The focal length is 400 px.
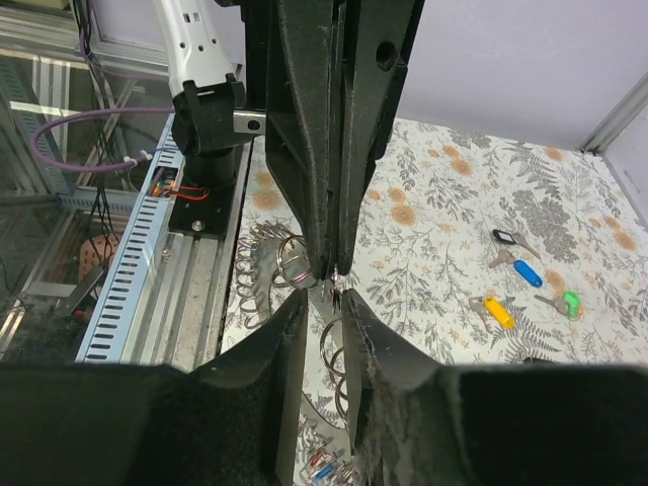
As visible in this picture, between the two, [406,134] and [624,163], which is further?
[624,163]

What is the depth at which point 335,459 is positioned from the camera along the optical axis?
1.238 ft

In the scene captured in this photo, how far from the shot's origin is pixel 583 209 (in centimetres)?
69.6

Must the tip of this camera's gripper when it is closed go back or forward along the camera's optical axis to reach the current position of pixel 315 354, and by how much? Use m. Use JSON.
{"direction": "forward", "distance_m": 0.285}

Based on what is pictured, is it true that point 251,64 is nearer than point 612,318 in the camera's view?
Yes

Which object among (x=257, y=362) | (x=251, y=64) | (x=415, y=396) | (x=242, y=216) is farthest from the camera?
(x=242, y=216)

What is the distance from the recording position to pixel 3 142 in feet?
2.283

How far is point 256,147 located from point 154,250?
234mm

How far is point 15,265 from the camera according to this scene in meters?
0.692

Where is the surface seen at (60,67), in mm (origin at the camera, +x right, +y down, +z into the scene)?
(-438, -296, 642)

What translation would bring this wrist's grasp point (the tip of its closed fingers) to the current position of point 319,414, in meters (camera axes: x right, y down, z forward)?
(-0.007, 0.150, 0.249)

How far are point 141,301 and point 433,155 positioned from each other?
0.519m

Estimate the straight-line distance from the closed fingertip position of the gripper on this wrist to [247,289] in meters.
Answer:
0.328

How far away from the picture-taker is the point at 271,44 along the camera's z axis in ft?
0.509

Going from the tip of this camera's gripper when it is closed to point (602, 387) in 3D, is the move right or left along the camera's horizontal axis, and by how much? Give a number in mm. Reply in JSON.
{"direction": "right", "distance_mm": 24}

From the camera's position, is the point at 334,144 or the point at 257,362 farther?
the point at 334,144

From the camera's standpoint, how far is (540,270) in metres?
0.584

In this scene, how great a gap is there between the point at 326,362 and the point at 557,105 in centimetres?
72.3

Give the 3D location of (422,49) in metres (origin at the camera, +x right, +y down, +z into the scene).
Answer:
(0.170, -0.355, 0.703)

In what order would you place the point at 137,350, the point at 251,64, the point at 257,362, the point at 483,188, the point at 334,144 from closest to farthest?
1. the point at 257,362
2. the point at 334,144
3. the point at 251,64
4. the point at 137,350
5. the point at 483,188

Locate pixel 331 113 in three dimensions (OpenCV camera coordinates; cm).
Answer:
(0.1, -4.8, 14.3)

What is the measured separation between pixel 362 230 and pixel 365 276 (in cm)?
7.6

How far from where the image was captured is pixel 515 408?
32 millimetres

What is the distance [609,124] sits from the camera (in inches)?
32.27

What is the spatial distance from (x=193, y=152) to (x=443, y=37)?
1.631 feet

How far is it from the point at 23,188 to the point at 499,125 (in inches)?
38.23

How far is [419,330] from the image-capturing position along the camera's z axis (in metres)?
0.480
